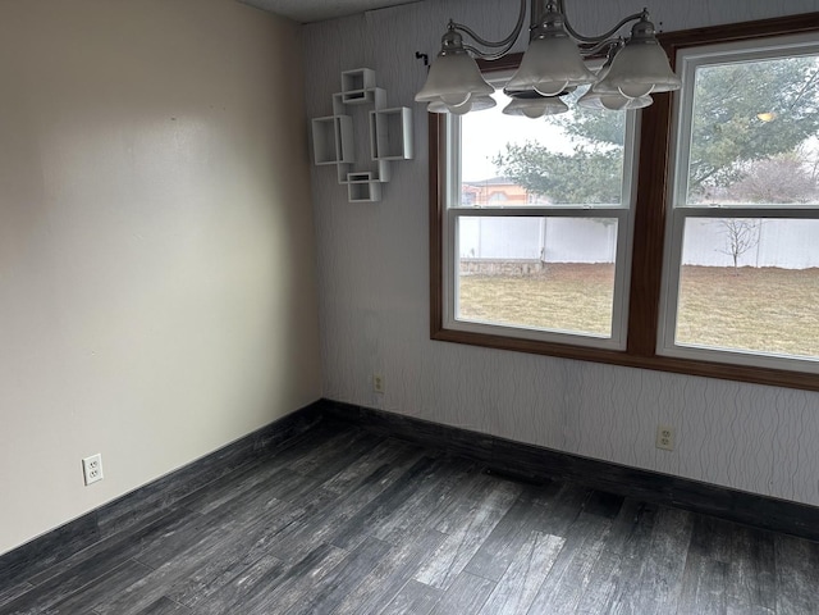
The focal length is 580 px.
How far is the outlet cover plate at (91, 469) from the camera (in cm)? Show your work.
Edge pixels: (90, 455), (94, 483)
Physical size ~ 11.8 cm
Apparent size = sqrt((94 - 90)**2 + (483 - 455)**2) = 28 px
Distance = focal length * physical size / apparent size = 580 * 11.8 / 28 = 244.4 cm
